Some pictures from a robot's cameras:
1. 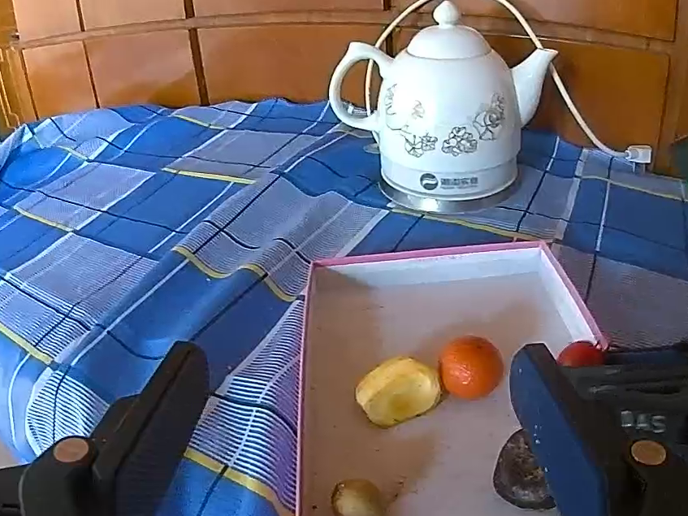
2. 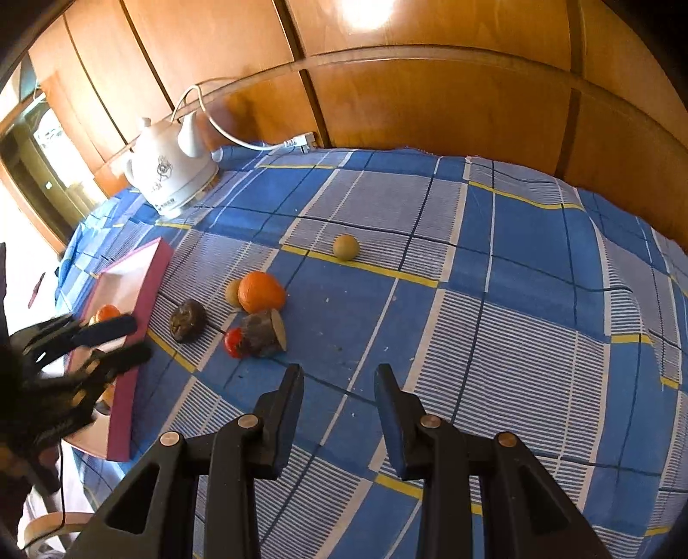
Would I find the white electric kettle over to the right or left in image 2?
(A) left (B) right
(A)

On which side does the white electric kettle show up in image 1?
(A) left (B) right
(B)

